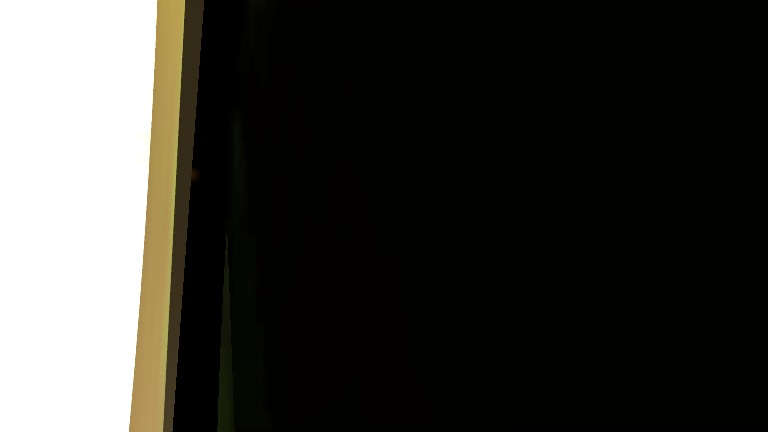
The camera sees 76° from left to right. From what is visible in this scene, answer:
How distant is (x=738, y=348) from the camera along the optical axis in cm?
7.1

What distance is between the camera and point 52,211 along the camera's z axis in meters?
0.809

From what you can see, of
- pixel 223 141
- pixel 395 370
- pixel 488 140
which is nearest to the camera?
pixel 223 141

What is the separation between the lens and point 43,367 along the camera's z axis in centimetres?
60.6

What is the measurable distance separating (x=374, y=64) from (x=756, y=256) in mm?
178

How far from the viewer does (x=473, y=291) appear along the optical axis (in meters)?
0.136

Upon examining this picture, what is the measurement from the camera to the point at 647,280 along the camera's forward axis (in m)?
0.086

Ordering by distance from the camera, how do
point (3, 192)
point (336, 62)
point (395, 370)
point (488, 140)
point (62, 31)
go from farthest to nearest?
point (62, 31), point (3, 192), point (336, 62), point (395, 370), point (488, 140)

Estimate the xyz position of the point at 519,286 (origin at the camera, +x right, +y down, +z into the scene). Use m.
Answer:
(0.032, 0.017, 0.118)

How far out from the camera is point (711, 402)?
74 mm

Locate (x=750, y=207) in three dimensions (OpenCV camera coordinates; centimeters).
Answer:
(5.3, -0.1, 7.1)

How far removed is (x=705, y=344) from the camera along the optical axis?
76 millimetres

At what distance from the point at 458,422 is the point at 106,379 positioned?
0.621m

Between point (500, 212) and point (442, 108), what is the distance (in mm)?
48

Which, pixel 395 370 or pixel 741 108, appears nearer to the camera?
pixel 741 108

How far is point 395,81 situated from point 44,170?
36.06 inches

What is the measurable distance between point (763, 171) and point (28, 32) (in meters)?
1.599

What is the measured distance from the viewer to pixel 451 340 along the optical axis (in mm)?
145

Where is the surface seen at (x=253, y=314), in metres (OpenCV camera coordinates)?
(-0.139, 0.105, 0.523)

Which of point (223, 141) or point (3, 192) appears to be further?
point (3, 192)

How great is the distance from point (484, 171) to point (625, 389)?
6.5 cm

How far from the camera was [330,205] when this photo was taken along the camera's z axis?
0.900 feet

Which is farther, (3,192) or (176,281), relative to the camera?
(3,192)
